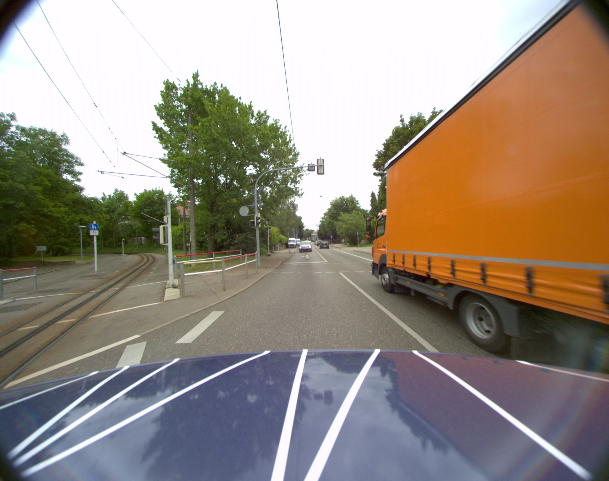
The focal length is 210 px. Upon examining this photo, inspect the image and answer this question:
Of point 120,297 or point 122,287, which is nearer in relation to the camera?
point 120,297

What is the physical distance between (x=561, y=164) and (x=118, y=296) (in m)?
10.5

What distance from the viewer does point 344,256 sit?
1901cm

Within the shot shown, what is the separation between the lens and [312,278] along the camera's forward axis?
358 inches

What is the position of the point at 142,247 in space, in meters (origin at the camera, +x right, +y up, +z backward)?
(-38.56, -1.21, -50.63)

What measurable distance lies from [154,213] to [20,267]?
2369 cm

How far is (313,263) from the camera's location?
14541 mm

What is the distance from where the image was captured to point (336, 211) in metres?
76.8

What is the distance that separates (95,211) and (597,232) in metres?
35.0

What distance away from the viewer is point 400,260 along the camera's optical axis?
17.2ft

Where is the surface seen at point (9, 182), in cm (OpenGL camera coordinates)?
(-2175, 441, -1572)

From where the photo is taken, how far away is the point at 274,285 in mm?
7890

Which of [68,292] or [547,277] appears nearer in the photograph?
[547,277]

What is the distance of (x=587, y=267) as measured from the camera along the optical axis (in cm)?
168

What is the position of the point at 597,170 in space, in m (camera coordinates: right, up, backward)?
(2.20, 0.54, -1.61)

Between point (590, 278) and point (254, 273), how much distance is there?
10.9 m

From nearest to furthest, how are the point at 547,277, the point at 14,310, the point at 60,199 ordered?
the point at 547,277 → the point at 14,310 → the point at 60,199

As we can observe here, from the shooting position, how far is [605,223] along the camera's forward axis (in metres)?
1.57

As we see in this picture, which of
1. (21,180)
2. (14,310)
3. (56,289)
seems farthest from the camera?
(21,180)

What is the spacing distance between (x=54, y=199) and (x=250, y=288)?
84.1 feet

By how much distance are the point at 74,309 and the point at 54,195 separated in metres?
23.2

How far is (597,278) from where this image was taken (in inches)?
63.7
